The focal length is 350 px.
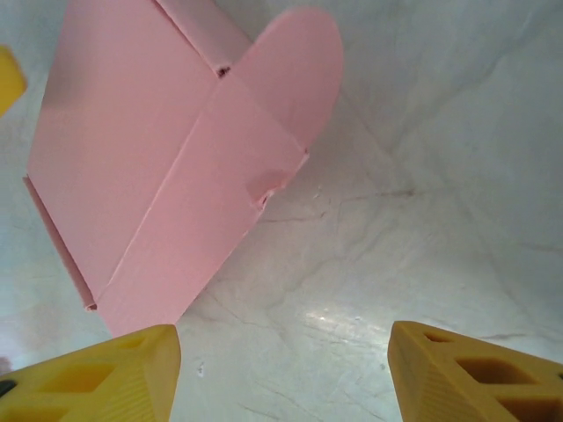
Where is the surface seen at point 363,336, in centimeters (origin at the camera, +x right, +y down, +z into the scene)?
(3.5, 5.0, 13.8)

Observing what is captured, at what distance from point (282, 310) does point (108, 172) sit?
102 mm

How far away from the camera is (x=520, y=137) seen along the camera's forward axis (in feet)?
0.326

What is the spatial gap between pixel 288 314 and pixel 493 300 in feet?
0.272

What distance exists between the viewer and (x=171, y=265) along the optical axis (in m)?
0.144

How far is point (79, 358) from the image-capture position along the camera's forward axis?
0.237 feet

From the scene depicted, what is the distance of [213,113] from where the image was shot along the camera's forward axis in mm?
114

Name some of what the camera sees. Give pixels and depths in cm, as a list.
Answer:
- paper box (132, 176): 14.7 cm

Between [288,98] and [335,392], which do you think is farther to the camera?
[335,392]

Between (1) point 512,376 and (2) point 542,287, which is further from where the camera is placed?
(2) point 542,287

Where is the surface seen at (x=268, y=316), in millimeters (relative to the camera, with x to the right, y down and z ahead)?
(-4, 50, 166)

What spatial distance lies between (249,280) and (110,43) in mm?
121

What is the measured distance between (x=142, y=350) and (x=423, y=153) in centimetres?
10.2

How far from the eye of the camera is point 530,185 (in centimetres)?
10.0

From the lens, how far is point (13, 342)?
1.356 feet

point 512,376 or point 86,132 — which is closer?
point 512,376

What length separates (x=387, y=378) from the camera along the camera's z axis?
134 millimetres

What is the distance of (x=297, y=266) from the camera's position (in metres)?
0.152
